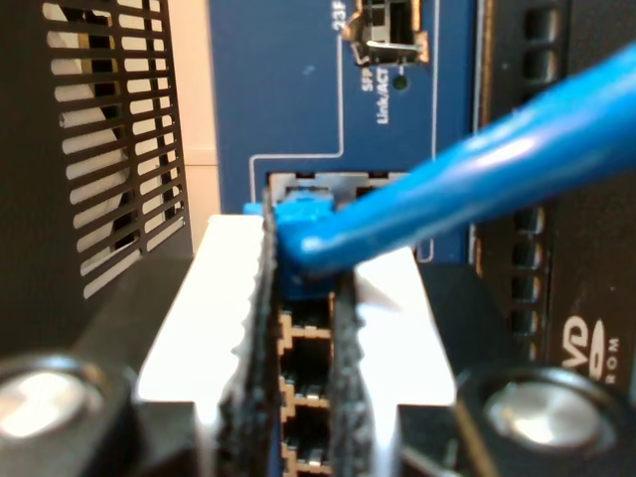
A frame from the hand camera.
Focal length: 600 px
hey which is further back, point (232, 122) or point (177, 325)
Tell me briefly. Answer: Point (232, 122) is farther.
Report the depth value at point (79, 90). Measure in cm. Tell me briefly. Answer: That's 36.1cm.
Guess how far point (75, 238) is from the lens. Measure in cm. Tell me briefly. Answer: It's roughly 35.9cm from the lens.
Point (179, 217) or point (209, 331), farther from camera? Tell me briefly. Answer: Point (179, 217) lies farther out.
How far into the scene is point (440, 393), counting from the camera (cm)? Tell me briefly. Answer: Point (440, 393) sits about 6.6cm away.
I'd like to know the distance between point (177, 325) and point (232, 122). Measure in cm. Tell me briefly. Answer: The distance is about 4.4cm.
